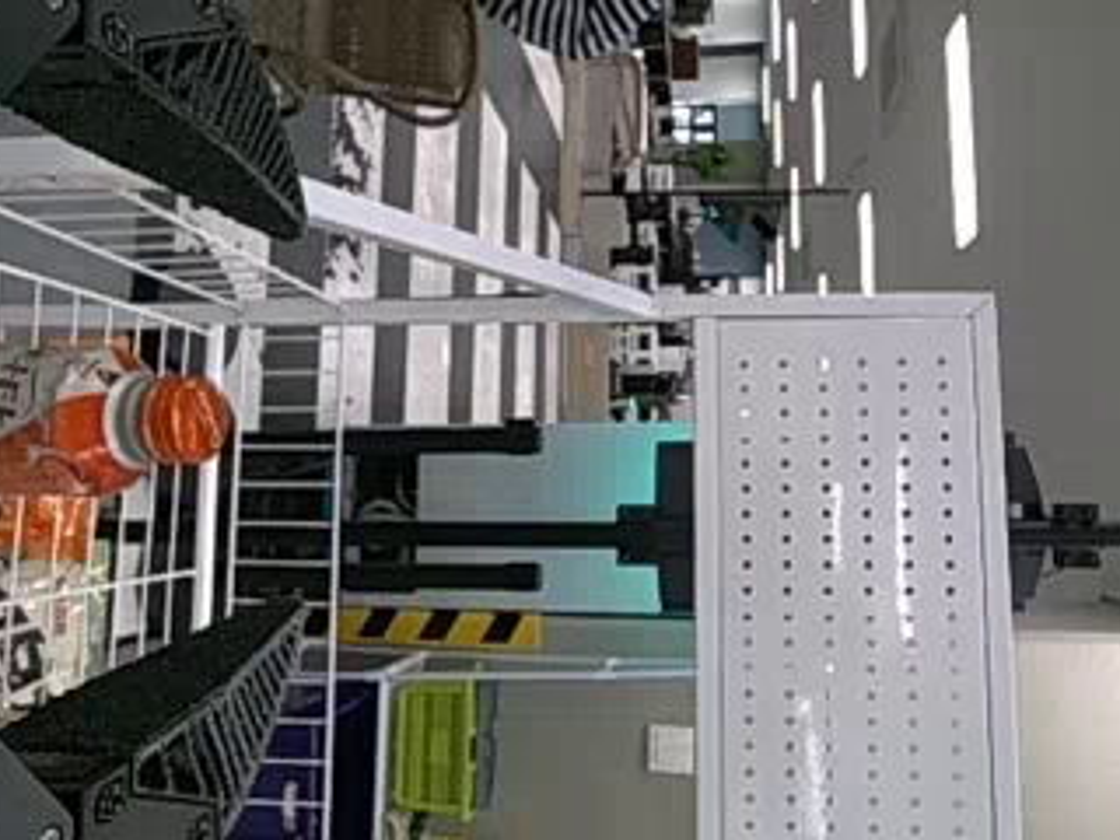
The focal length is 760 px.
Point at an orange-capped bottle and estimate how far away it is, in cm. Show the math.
Pixel: (78, 418)
Edges: (101, 348), (101, 495)
Span in the image = 495 - 348 = 147 px
Physical span ≈ 6.2 cm
Distance = focal length · physical span / span in the image = 760 · 6.2 / 147 = 32.1 cm
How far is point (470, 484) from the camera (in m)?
2.269
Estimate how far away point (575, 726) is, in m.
2.079
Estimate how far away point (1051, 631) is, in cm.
195.4
